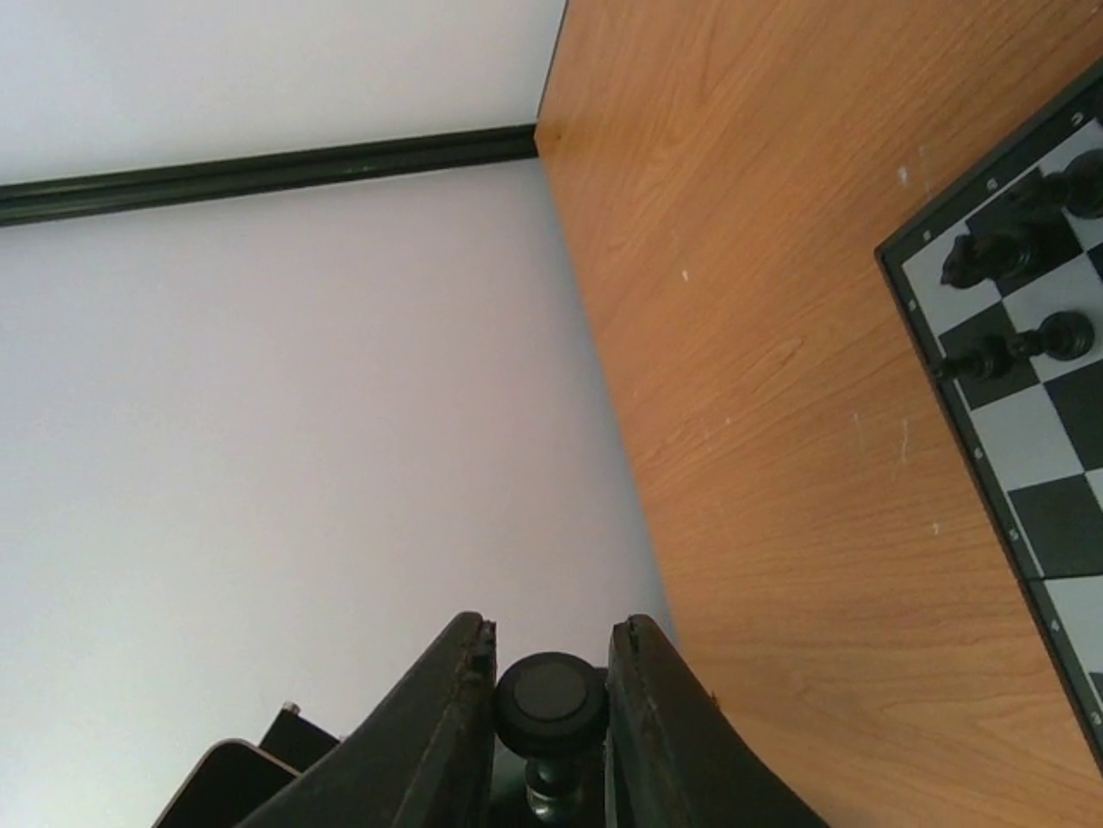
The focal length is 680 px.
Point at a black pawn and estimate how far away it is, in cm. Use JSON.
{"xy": [1062, 337], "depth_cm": 20.9}
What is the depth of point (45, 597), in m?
0.606
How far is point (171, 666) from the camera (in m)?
0.606
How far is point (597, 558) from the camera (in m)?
0.694
